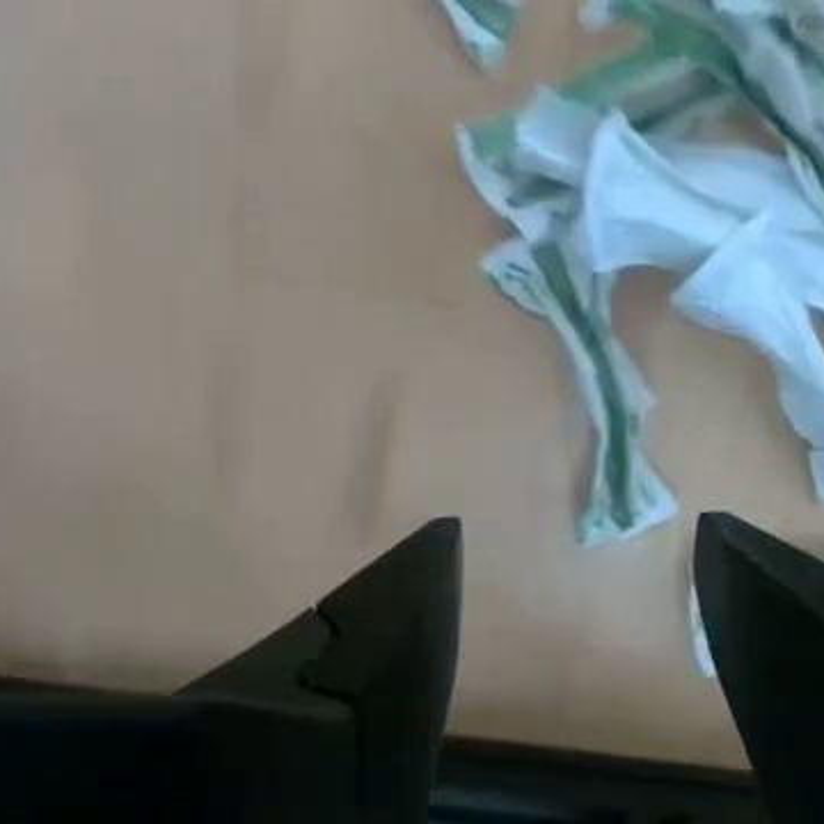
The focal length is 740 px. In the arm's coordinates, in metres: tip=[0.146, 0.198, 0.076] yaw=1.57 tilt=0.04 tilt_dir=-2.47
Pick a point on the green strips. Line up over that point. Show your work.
Green strips: pixel (612, 426)
Where the gripper would land: (557, 389)
Gap right in the picture: about 0.014 m
Gap up in the picture: about -0.010 m
Picture right, in the arm's axes = (cos(yaw), sin(yaw)) = (cos(1.57), sin(1.57)) = (0.001, 1.000)
Picture up, in the arm's axes = (-sin(yaw), cos(yaw)) = (-1.000, 0.001)
Move = gap right * picture right + gap up * picture up = 0.014 * (0.001, 1.000) + (-0.010) * (-1.000, 0.001) = (0.010, 0.014) m
Goal = tip + move = (0.146, 0.198) + (0.010, 0.014) = (0.156, 0.212) m
Length of the move = sqrt(0.010^2 + 0.014^2) = 0.017 m
Lined up to begin with (within 0.02 m)? 0.017 < 0.02, so yes
